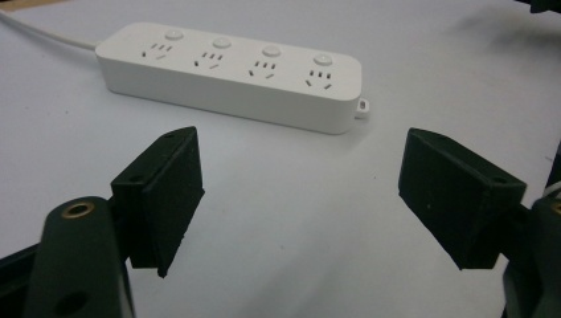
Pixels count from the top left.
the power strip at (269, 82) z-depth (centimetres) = 20.1
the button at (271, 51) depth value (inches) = 9.1
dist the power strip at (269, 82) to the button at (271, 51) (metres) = 0.044
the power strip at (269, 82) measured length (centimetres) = 20.1
